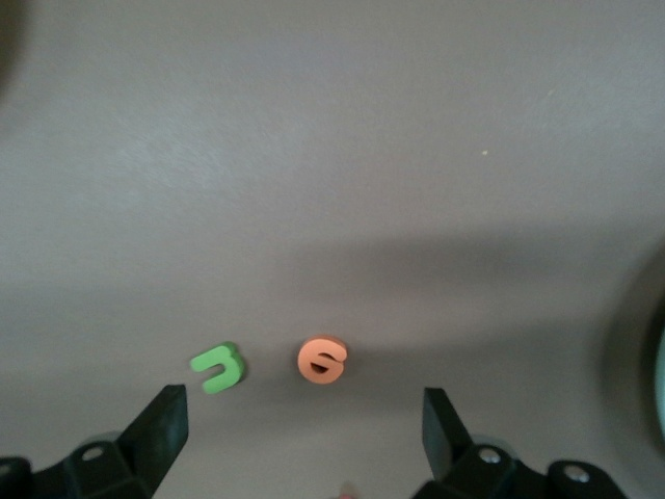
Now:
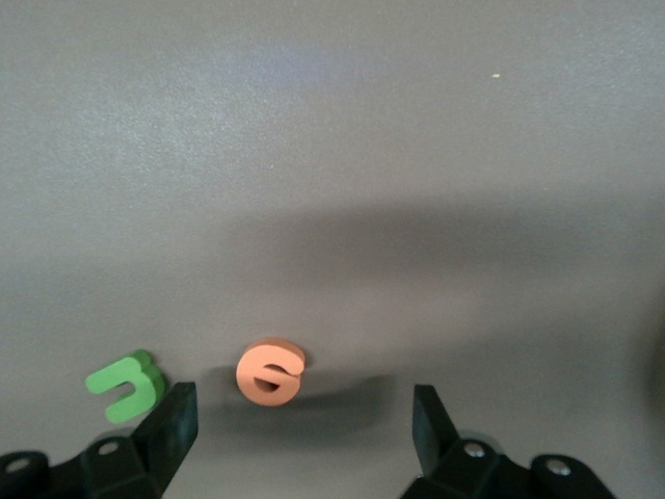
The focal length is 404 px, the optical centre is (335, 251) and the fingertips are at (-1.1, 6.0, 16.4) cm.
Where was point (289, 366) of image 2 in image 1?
[336, 354]
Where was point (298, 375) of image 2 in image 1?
[342, 361]
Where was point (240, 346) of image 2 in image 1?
[301, 339]
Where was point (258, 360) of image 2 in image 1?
[313, 350]
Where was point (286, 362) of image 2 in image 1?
[334, 351]
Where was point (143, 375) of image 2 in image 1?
[231, 359]
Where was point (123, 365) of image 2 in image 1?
[217, 351]
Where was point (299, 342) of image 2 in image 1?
[343, 337]
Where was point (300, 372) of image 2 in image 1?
[344, 359]
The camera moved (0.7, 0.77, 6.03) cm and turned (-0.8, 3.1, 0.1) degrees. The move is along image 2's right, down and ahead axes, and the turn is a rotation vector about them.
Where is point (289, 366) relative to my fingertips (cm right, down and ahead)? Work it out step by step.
Match in image 1: (336, 354)
Lens distortion: small
Without the rotation = (336, 354) rotated by (0.8, -3.1, -0.1) degrees = (314, 348)
Disparity in x = 314 - 289 = 25 px
Pixels from centre = 314 - 335 = -21 px
Depth = (focal length * move right - pixels from centre * move ahead) / disparity = (404 * 0.7 - (-21) * 6.03) / 25 = (282.8 - (-126.63)) / 25 = 409.43 / 25 = 16.4 cm
Right of the camera = (x - centre x) * depth / focal length = (289 - 335) * 16.4 / 404 = -1.9 cm
Down from the camera = (y - centre y) * depth / focal length = (366 - 251) * 16.4 / 404 = 4.7 cm
Offset = (right, down, depth) - fingertips = (-1.9, 4.7, 16.4) - (-1.1, 6.0, 16.4) = (-0.8, -1.3, 0.0) cm
Would the fingertips close on that exact spot? maybe
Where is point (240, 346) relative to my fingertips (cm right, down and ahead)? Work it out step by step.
Match in image 1: (301, 339)
Lens distortion: small
Without the rotation = (301, 339) rotated by (0.8, -3.1, -0.1) degrees = (279, 334)
Disparity in x = 279 - 240 = 39 px
Pixels from centre = 279 - 335 = -56 px
Depth = (focal length * move right - pixels from centre * move ahead) / disparity = (404 * 0.7 - (-56) * 6.03) / 39 = (282.8 - (-337.68)) / 39 = 620.48 / 39 = 15.9 cm
Right of the camera = (x - centre x) * depth / focal length = (240 - 335) * 15.9 / 404 = -3.7 cm
Down from the camera = (y - centre y) * depth / focal length = (346 - 251) * 15.9 / 404 = 3.7 cm
Offset = (right, down, depth) - fingertips = (-3.7, 3.7, 15.9) - (-1.1, 6.0, 16.4) = (-2.6, -2.3, -0.5) cm
Would the fingertips close on that exact spot? no
